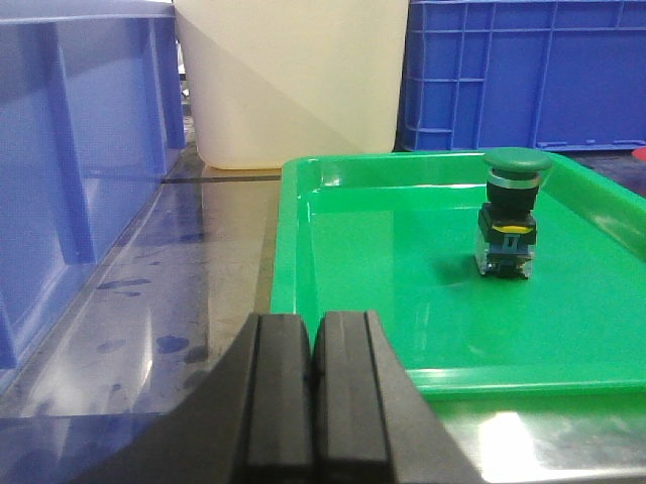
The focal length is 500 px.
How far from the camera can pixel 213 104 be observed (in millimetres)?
504

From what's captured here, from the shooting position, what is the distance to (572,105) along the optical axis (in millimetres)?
548

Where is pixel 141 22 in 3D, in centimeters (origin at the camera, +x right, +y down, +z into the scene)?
(-13.9, -16.4, 41.7)

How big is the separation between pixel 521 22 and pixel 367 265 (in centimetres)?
34.2

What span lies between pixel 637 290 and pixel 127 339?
0.950ft

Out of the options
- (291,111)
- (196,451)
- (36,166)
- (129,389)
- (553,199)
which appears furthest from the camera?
(291,111)

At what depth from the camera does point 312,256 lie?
1.130 feet

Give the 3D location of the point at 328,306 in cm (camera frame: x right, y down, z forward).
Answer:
(1.1, 5.0, 28.9)

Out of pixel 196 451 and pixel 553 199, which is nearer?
pixel 196 451

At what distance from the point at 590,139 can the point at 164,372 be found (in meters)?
0.531

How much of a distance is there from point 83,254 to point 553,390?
26.3 cm

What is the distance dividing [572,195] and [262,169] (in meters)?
0.296

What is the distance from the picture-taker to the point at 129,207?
0.403 meters

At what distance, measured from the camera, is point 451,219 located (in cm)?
39.9

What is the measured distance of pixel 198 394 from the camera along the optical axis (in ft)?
0.267

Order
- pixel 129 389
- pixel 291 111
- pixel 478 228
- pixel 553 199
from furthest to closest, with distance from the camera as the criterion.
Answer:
pixel 291 111 → pixel 553 199 → pixel 478 228 → pixel 129 389

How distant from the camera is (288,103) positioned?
50.3 centimetres

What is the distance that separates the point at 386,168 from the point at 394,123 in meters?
0.098

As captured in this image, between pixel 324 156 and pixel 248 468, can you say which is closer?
pixel 248 468

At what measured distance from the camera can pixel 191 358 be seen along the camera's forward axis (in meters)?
0.251

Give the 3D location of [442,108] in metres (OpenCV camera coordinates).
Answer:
(0.145, -0.122, 0.544)

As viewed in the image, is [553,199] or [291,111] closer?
[553,199]

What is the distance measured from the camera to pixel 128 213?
0.401 metres
